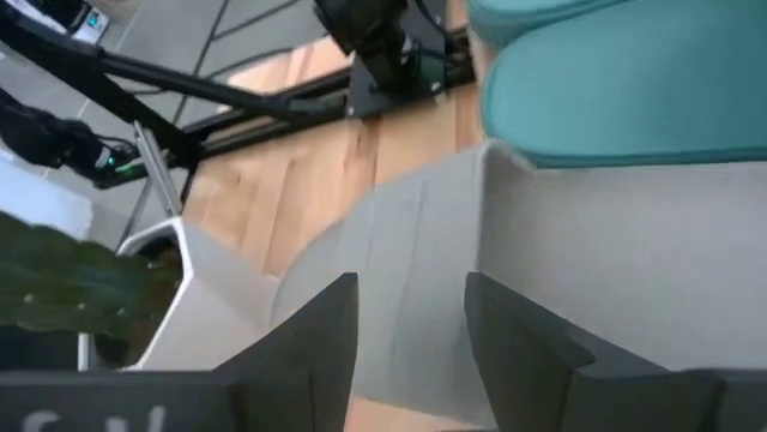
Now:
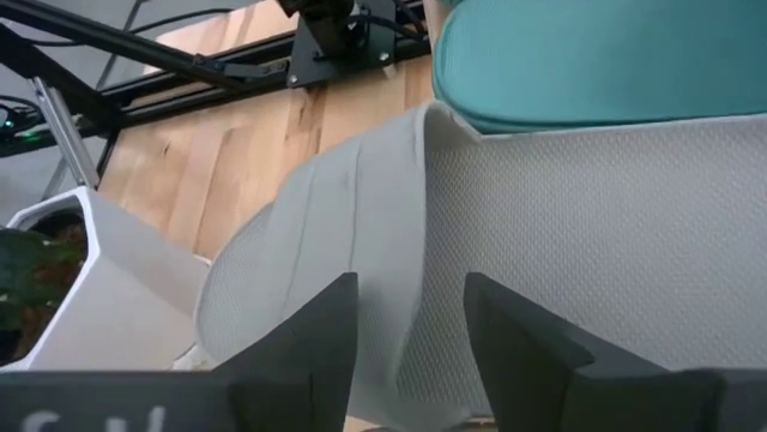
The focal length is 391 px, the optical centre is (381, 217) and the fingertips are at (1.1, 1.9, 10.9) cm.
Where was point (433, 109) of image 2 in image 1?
[493, 150]
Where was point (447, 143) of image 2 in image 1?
[505, 177]
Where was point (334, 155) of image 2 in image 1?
[399, 185]
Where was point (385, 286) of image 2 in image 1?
[437, 302]
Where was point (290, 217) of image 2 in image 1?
[356, 241]
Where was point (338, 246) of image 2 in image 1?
[398, 266]
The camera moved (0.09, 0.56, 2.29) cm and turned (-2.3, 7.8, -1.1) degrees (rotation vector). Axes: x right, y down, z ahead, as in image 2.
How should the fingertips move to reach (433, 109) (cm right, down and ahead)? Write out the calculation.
Match in image 1: (493, 150)
Lens distortion: small
Without the rotation = (493, 150) rotated by (2.3, -7.8, 1.1) degrees = (439, 138)
Parallax in y = 138 - 109 = 29 px
Pixels from centre = 138 - 217 = -79 px
Depth = (focal length * move down - pixels from centre * move ahead) / parallax = (391 * 0.56 - (-79) * 2.29) / 29 = (218.96 - (-180.91)) / 29 = 399.87 / 29 = 13.8 cm
Right of the camera = (x - centre x) * depth / focal length = (433 - 381) * 13.8 / 391 = 1.8 cm
Down from the camera = (y - centre y) * depth / focal length = (109 - 217) * 13.8 / 391 = -3.8 cm
From the fingertips = (right, down, depth) - fingertips = (1.8, -3.8, 13.8) - (1.1, 1.9, 10.9) = (0.7, -5.7, 2.9) cm
Is that point where the fingertips would close? no
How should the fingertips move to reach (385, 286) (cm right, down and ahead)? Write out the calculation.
Match in image 1: (437, 302)
Lens distortion: small
Without the rotation = (437, 302) rotated by (2.3, -7.8, 1.1) degrees = (382, 285)
Parallax in x = 382 - 385 = -3 px, too small to triangulate
Depth by eye ~ 11.3 cm
Right of the camera = (x - centre x) * depth / focal length = (385 - 381) * 11.3 / 391 = 0.1 cm
Down from the camera = (y - centre y) * depth / focal length = (286 - 217) * 11.3 / 391 = 2.0 cm
From the fingertips = (right, down, depth) - fingertips = (0.1, 2.0, 11.3) - (1.1, 1.9, 10.9) = (-1.0, 0.1, 0.4) cm
Is that point where the fingertips would close? yes
